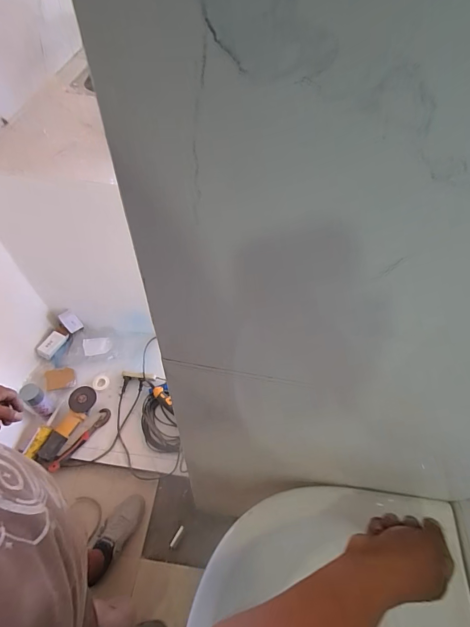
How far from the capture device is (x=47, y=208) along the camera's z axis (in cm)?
114.2

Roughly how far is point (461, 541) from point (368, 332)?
31.1 cm

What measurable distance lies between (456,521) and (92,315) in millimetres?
1418

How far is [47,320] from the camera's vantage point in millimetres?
1435

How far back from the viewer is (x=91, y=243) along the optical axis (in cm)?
127.5

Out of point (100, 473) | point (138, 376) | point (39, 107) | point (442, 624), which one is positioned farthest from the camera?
point (138, 376)

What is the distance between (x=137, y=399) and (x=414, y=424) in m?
1.100

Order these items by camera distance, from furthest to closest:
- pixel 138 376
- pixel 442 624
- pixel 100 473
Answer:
1. pixel 138 376
2. pixel 100 473
3. pixel 442 624

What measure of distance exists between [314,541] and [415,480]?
0.176m

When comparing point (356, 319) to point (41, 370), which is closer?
point (356, 319)

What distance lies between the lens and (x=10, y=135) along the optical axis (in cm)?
110.4

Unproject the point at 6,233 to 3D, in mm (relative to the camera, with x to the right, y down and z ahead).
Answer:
(-812, -286, 1168)

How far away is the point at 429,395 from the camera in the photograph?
500mm

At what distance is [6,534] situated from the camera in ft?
0.859

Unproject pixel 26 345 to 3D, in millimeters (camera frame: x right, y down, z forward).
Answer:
(-885, 136, 1399)

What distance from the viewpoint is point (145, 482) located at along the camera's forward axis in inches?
47.95

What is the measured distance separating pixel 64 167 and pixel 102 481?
1166mm

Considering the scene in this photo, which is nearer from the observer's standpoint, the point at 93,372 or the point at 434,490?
the point at 434,490

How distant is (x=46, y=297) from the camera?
4.568ft

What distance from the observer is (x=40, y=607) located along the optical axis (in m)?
0.229

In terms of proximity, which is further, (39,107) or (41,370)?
(41,370)

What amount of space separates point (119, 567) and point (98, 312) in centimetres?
94.9

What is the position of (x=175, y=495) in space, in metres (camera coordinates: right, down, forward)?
(-0.218, 0.661, 1.194)
